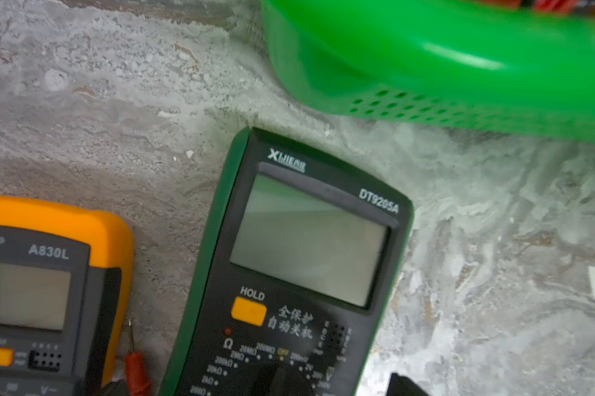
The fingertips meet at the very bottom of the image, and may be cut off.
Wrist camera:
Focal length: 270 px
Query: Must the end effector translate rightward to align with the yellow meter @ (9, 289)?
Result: No.
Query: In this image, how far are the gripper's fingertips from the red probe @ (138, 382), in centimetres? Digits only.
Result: 6.1
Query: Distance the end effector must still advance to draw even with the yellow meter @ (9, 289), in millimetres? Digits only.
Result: 18
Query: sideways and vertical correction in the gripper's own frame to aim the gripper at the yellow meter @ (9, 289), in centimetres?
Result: left by 9.0 / up by 2.7
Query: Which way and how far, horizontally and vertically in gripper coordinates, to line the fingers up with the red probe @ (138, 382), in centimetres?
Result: left by 5.3 / down by 2.3
